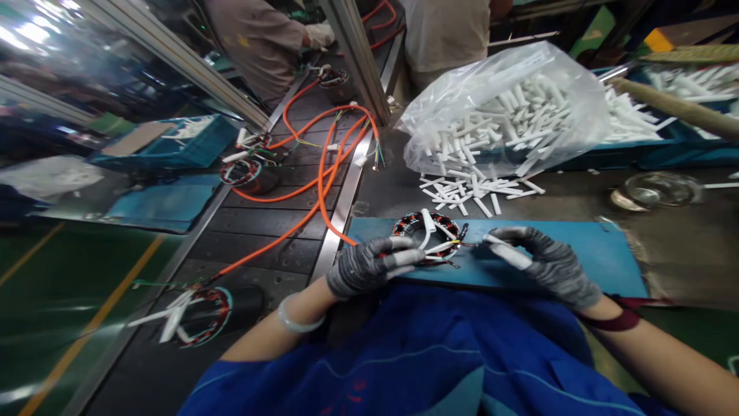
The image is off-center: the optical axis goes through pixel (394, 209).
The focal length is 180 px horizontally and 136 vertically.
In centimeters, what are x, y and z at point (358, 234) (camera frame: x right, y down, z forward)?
(-8.4, 7.8, 41.7)

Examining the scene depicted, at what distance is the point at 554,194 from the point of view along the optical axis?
1.249 ft

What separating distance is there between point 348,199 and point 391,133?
0.306m

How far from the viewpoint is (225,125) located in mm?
717

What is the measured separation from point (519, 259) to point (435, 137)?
0.272m

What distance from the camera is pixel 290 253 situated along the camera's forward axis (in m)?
0.445

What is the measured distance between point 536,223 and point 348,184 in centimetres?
45.3

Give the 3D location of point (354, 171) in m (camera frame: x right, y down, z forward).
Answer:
(-0.118, -0.143, 0.520)

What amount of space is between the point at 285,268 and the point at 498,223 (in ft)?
1.628

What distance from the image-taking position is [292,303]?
27.8 centimetres

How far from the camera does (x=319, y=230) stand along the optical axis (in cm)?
45.4

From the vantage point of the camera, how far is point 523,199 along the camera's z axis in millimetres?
386

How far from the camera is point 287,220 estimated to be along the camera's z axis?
496 millimetres

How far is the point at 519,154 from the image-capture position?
343 millimetres

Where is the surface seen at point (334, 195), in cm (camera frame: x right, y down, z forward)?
(-16.9, -4.7, 49.7)

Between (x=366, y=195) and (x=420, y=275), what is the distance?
276 mm

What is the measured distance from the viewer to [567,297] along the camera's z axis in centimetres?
18.9
